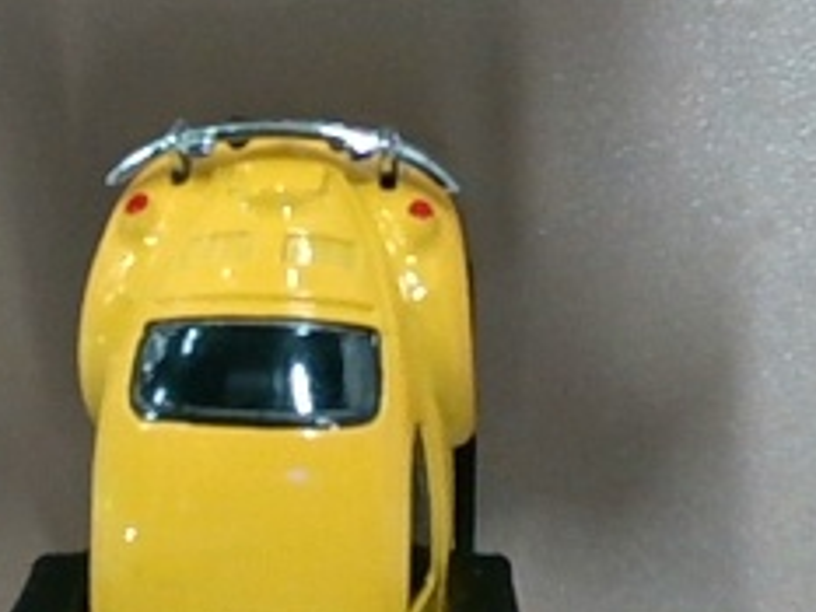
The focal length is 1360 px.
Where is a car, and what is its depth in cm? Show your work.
Position in the image: (278, 326)
Endpoints: (92, 529), (464, 529)
Size in pixels = 464 - 92 = 372 px
Real size: about 4.1 cm
Depth = focal length * real size / size in pixels = 1360 * 4.1 / 372 = 15.0 cm
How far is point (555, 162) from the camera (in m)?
0.164
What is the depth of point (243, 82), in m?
0.166
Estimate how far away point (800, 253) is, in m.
0.164
